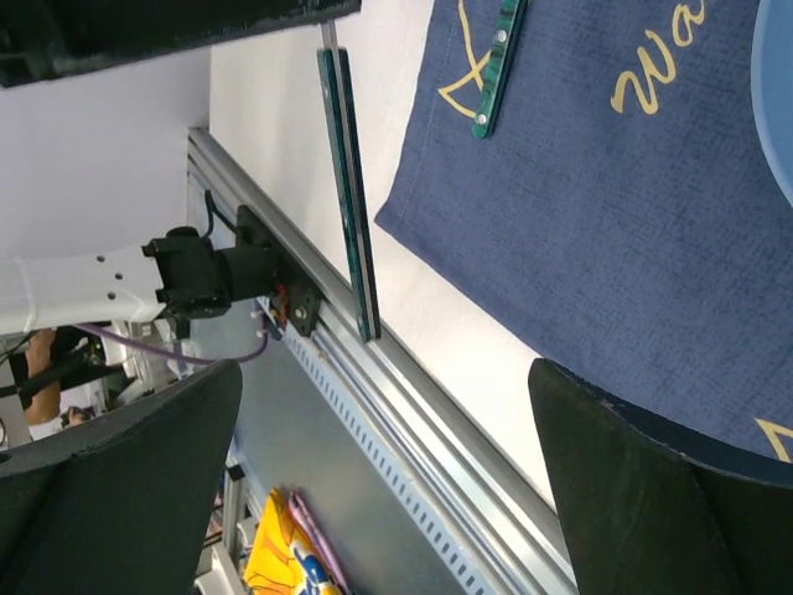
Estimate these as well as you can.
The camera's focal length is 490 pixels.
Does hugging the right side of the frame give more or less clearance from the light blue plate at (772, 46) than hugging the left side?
less

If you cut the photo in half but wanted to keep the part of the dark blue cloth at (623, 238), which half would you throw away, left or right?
left

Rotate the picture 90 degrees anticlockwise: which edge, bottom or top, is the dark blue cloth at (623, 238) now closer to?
top

